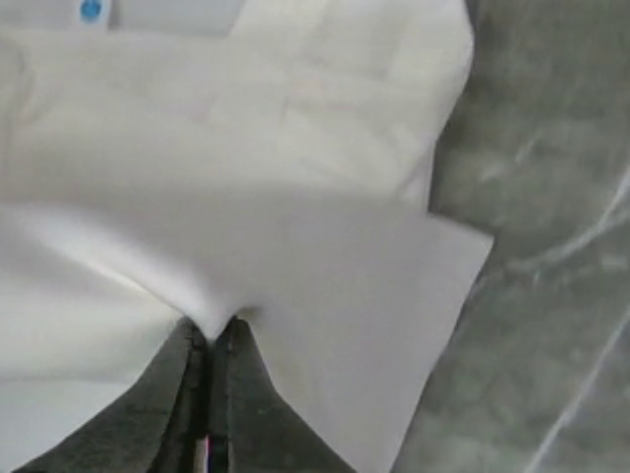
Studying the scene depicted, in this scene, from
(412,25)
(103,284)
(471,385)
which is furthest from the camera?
(471,385)

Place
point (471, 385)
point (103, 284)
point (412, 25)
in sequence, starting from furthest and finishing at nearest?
point (471, 385)
point (412, 25)
point (103, 284)

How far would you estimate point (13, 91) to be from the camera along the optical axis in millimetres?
299

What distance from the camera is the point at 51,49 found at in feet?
0.979

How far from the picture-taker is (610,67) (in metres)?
0.263

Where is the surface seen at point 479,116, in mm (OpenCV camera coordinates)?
(55, -40, 274)

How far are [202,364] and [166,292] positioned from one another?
0.099ft

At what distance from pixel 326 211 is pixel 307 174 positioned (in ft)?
0.049

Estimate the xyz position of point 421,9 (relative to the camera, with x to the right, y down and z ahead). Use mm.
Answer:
(35, -76, 270)

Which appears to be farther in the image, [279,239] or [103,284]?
[279,239]

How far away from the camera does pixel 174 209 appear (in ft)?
0.958

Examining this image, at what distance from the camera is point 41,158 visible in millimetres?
299

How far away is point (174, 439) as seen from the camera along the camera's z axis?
90 mm

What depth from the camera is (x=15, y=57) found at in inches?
11.81

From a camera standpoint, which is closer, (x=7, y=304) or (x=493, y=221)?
(x=7, y=304)

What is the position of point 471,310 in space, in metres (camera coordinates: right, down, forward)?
(0.054, 0.026, 0.286)

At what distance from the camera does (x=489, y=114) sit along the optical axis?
273 mm

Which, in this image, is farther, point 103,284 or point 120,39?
point 120,39

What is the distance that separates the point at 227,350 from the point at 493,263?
0.575 ft

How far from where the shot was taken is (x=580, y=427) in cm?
28.6

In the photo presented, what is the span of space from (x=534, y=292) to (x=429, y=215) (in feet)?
0.146

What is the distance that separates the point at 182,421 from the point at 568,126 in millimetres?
208

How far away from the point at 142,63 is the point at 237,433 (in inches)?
8.97
